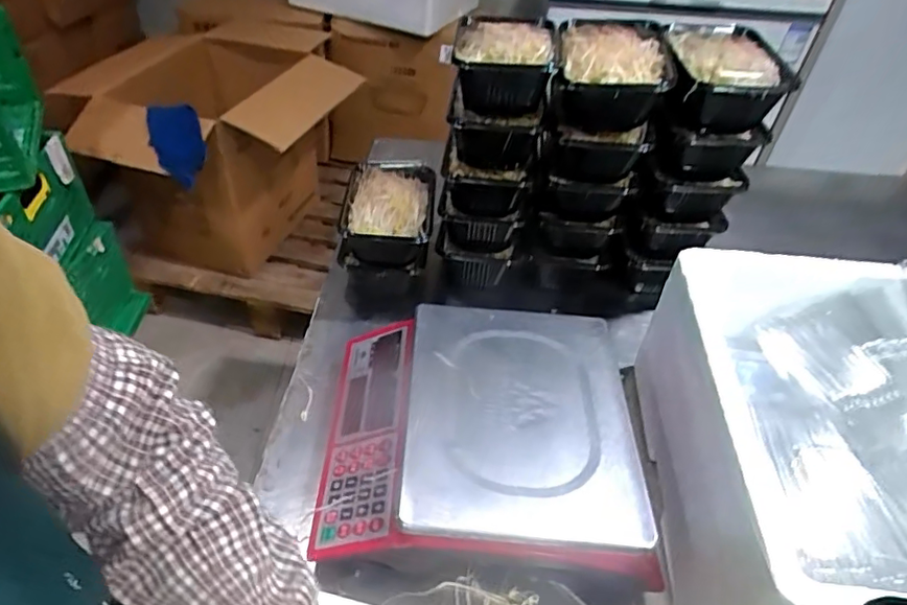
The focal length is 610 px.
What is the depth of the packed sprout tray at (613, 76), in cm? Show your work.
Endpoints: (551, 80), (675, 80)
True size ≈ 14.6 cm
Size in pixels = 675 − 551 = 124 px
Distance from the camera = focal length × true size / size in pixels = 610 × 14.6 / 124 = 71.8 cm
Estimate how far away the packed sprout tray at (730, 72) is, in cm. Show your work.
Endpoints: (676, 80), (798, 80)
True size ≈ 14.4 cm
Size in pixels = 798 − 676 = 122 px
Distance from the camera = focal length × true size / size in pixels = 610 × 14.4 / 122 = 72.0 cm
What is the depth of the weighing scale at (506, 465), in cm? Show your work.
Endpoints: (309, 535), (659, 535)
True size ≈ 36.3 cm
Size in pixels = 659 − 309 = 350 px
Distance from the camera = focal length × true size / size in pixels = 610 × 36.3 / 350 = 63.3 cm
